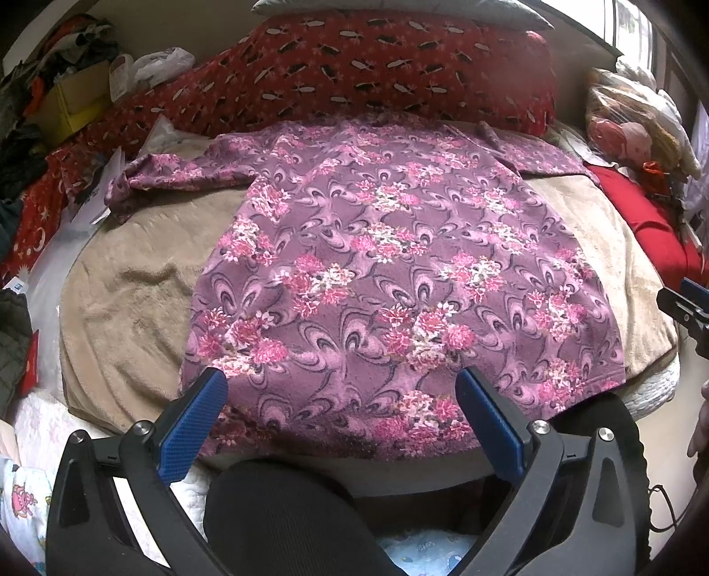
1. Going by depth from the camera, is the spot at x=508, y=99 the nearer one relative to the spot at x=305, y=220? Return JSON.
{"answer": false}
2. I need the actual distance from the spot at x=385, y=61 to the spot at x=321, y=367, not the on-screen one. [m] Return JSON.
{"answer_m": 0.599}
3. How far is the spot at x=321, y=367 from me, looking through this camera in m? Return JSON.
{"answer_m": 0.181}
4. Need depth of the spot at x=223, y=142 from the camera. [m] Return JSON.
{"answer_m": 0.343}
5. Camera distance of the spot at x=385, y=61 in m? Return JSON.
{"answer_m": 0.421}
